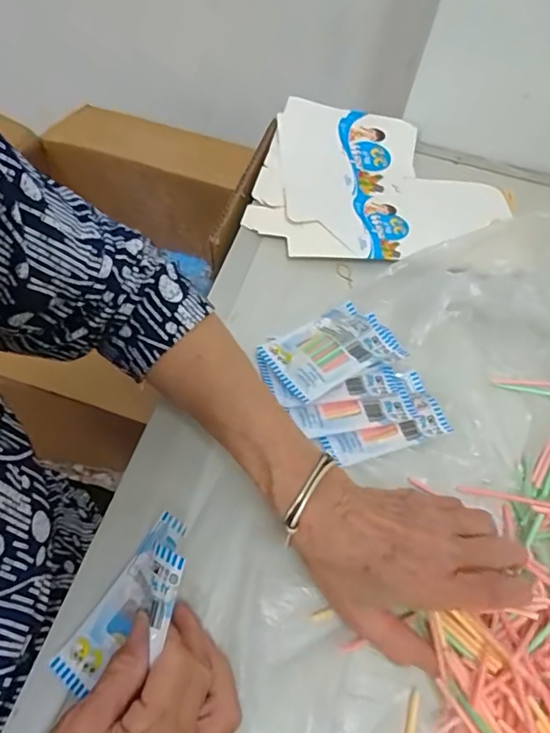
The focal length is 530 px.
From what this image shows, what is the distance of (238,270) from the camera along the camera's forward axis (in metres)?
0.543

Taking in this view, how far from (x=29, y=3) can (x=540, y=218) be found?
522 mm

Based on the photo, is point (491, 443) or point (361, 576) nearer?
point (361, 576)

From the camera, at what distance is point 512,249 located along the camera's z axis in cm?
47.1

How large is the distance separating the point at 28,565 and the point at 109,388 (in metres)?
0.286

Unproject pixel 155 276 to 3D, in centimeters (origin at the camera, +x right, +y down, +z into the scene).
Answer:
(-7.7, -5.8, 34.3)

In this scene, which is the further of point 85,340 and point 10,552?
point 85,340

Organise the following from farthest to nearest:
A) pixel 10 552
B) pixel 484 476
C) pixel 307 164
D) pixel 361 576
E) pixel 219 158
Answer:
pixel 219 158, pixel 307 164, pixel 484 476, pixel 361 576, pixel 10 552

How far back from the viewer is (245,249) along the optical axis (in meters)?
0.546

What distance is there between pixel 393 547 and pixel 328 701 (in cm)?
9.9

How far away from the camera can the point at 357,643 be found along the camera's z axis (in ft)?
1.086

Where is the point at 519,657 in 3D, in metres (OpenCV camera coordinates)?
(0.143, 0.170, 0.310)

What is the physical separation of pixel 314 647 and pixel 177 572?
11.4 centimetres

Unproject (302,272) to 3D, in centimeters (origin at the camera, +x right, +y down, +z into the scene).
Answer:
(2.7, -9.4, 53.3)

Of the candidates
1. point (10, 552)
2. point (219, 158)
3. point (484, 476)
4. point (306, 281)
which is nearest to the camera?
point (10, 552)

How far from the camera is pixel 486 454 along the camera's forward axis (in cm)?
41.8

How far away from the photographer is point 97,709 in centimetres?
25.4

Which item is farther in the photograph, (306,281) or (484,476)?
(306,281)

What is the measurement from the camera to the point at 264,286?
0.536 m

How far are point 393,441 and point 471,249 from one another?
0.666ft

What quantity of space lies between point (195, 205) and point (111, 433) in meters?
0.357

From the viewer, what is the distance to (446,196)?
597 mm

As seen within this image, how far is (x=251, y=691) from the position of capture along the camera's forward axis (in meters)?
0.309
